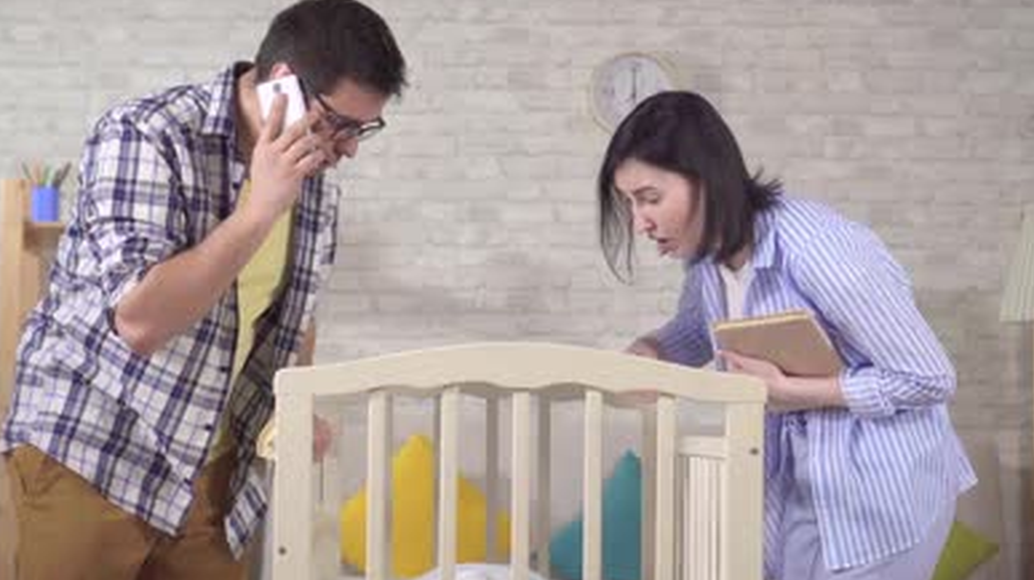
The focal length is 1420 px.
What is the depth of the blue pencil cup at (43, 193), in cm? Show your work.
Endpoints: (45, 164), (45, 223)
True size ≈ 15.4 cm
Size in the image = 223 - 164 = 59 px
Depth = focal length · true size / size in the image = 1420 · 15.4 / 59 = 370.6 cm
